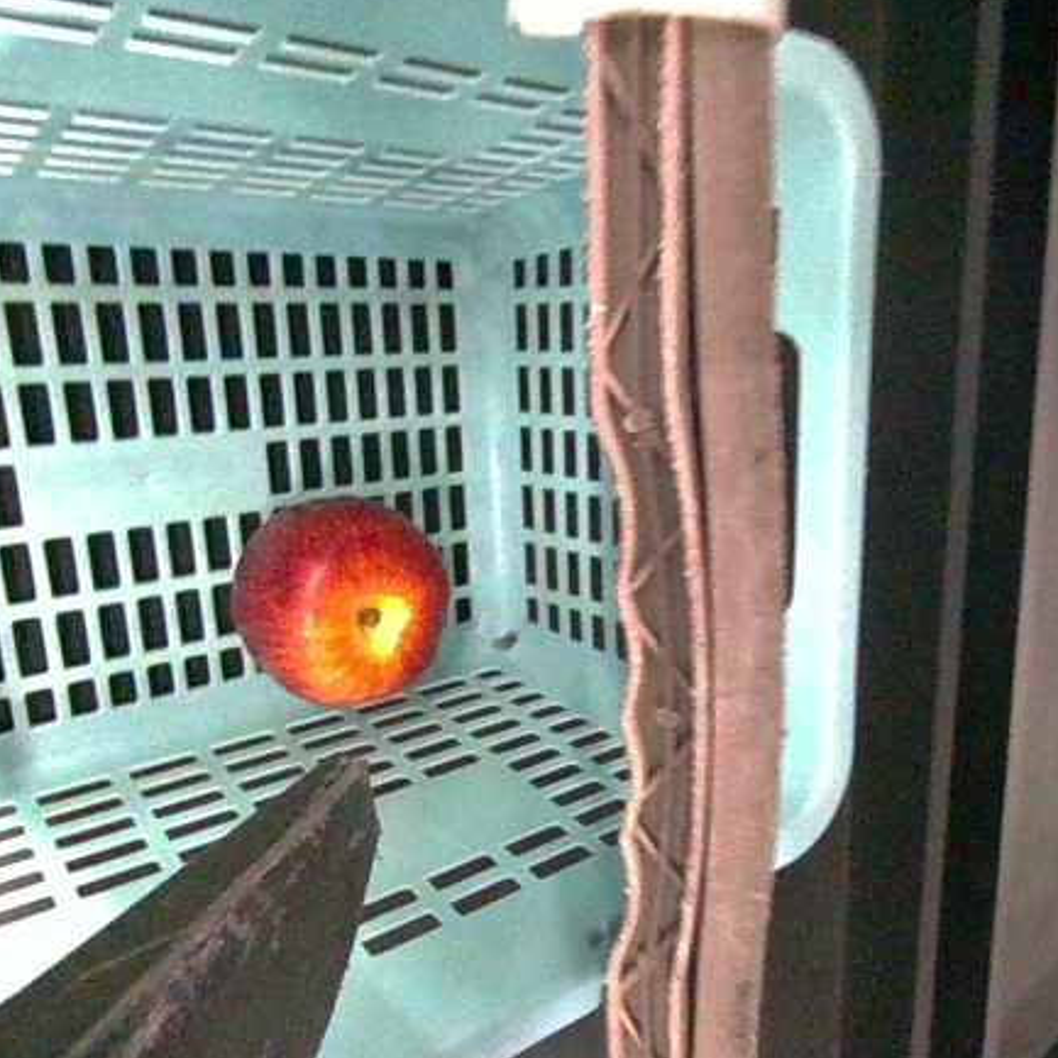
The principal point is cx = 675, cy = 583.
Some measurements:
Query: The camera defines the axes x right, y up, z backward. What's the position of the apple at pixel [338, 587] relative to it in centimetres?
Result: (-12.9, -0.2, -37.2)
